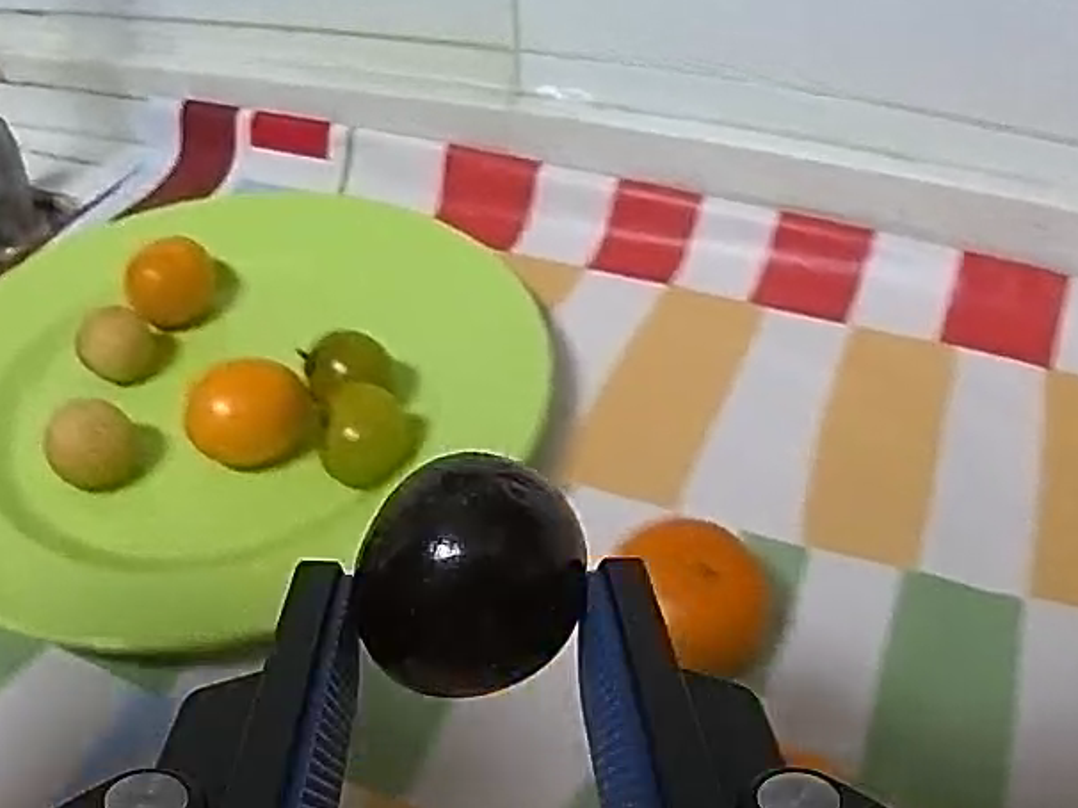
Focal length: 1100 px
- How far is the dark fruit at pixel 475,565 located from the green plate at pixel 169,565?
[a] 5.2 inches [b] 19.2 inches [c] 12.4 inches [d] 8.0 inches
- d
- How wide should I open the fingers to get around the dark fruit at pixel 475,565?
[a] 0.5 inches [b] 0.3 inches [c] 1.0 inches
- c
- closest to cam between the green plate and the dark fruit at pixel 475,565?
[a] the green plate [b] the dark fruit
- b
- In this picture, how far from the camera is the orange fruit at pixel 714,588?
[a] 4.6 inches [b] 9.6 inches [c] 20.0 inches
- b
